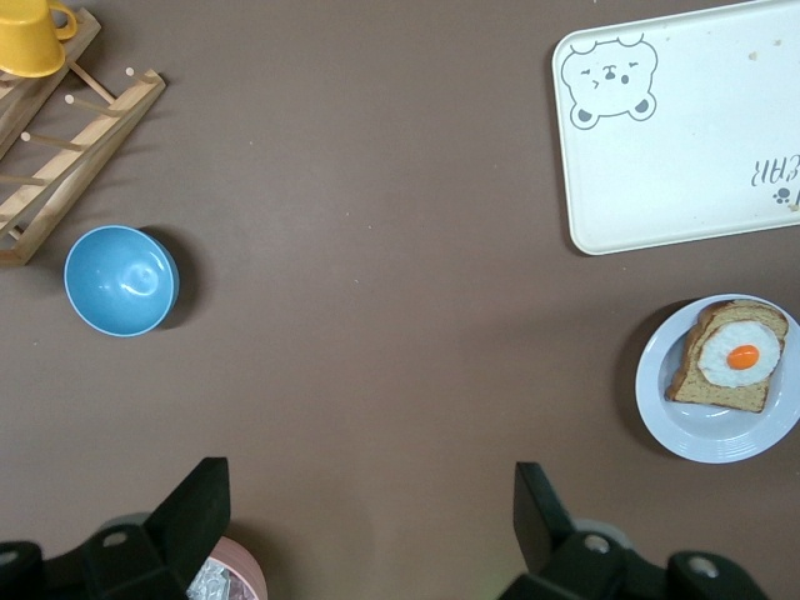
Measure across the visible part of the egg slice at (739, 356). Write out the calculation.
Physical span ≈ 8.0 cm
Edge pixels: (739, 321), (739, 386)
Span in the image = 386 - 321 = 65 px
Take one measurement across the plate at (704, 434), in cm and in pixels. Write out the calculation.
Physical span ≈ 21.9 cm
Edge pixels: (718, 295), (718, 463)
Span in the image = 463 - 295 = 168 px
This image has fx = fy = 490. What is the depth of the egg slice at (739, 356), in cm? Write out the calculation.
Depth = focal length · physical span / span in the image = 490 · 8.0 / 65 = 60.3 cm
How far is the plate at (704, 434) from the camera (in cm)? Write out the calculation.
Depth = focal length · physical span / span in the image = 490 · 21.9 / 168 = 63.9 cm
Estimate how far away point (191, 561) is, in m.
0.124
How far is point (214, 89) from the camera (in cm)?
59.7
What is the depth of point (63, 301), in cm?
63.9
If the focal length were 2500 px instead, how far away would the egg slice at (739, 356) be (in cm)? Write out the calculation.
Depth = focal length · physical span / span in the image = 2500 · 8.0 / 65 = 307.7 cm
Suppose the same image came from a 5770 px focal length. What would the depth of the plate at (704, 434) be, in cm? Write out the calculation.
Depth = focal length · physical span / span in the image = 5770 · 21.9 / 168 = 752.2 cm
